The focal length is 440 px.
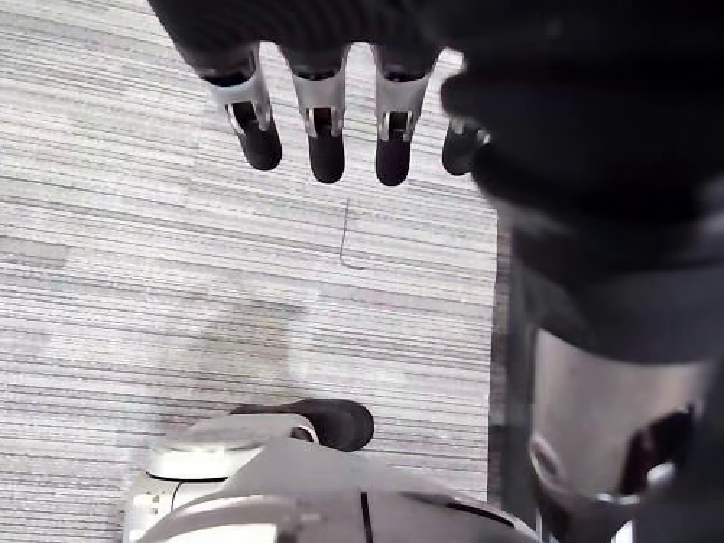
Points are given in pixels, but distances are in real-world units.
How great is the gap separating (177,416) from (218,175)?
318mm

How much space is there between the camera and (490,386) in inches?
23.65

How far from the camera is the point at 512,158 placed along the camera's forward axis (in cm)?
6.5

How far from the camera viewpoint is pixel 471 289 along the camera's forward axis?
633 mm

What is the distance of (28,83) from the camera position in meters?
0.592

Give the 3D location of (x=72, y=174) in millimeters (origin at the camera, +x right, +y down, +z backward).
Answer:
(-369, -124, -575)

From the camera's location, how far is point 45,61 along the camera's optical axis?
1.980ft

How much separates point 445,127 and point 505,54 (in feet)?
2.227

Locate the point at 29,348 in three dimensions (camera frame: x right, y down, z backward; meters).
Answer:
(-0.384, 0.090, -0.519)

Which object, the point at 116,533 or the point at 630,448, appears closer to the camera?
the point at 630,448

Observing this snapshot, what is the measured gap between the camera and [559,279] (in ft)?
0.225

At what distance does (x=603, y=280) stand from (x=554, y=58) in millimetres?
32

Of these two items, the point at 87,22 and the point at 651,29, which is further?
the point at 87,22

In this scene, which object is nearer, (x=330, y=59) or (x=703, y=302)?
(x=703, y=302)

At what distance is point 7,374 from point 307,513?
1.833 ft

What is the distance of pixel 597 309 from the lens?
0.222 ft

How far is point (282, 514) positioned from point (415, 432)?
19.46 inches

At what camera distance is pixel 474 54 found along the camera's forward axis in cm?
6.1

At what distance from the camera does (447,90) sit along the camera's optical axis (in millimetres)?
70

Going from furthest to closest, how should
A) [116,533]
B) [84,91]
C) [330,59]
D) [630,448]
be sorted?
[84,91] > [116,533] > [330,59] > [630,448]

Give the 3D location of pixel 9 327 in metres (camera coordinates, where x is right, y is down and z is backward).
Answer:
(-0.408, 0.065, -0.520)

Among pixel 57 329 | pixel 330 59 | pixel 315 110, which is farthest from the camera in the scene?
pixel 57 329

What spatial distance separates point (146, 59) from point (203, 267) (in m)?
0.313
